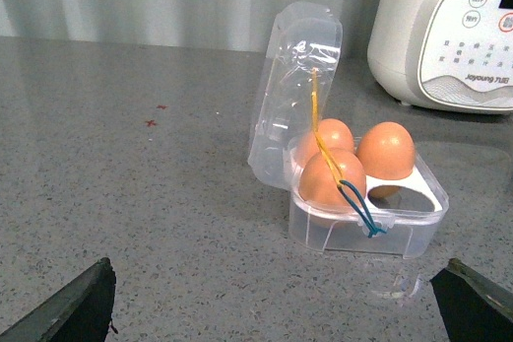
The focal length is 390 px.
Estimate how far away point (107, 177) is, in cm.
32.3
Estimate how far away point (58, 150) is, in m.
0.361
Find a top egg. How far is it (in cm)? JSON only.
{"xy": [385, 152], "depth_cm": 28.4}
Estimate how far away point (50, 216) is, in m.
0.276
